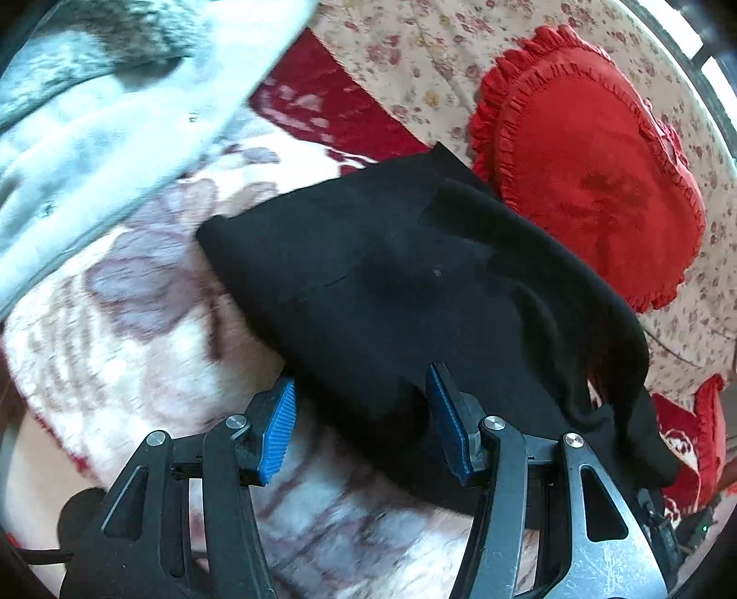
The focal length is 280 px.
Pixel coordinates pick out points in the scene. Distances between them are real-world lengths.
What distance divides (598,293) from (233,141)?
29.8 centimetres

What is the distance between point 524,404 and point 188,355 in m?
0.18

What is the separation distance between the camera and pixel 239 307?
12.1 cm

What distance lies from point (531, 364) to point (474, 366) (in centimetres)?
4.7

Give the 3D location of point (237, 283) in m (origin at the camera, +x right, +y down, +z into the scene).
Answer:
(-0.057, -0.009, 0.118)

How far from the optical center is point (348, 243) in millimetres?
152

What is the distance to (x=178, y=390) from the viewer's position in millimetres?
104

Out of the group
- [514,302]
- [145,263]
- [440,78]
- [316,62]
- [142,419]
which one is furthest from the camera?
[440,78]

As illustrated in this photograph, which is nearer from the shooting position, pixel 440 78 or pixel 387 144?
pixel 387 144

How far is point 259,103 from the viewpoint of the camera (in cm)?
20.9

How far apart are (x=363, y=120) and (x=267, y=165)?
139mm

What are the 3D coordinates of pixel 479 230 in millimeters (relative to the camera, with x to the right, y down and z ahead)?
(81, -51, 185)

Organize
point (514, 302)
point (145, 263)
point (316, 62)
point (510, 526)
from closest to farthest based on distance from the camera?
point (510, 526)
point (145, 263)
point (514, 302)
point (316, 62)

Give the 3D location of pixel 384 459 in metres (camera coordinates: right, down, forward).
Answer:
(0.008, 0.069, 0.112)

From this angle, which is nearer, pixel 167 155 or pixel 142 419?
pixel 142 419

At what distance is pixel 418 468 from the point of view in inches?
4.12

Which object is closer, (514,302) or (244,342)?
(244,342)

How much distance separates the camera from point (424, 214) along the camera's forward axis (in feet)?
0.61

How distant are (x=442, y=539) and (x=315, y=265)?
167mm

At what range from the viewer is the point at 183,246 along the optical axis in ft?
0.44

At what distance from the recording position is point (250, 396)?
113 mm

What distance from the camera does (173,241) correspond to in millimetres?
133
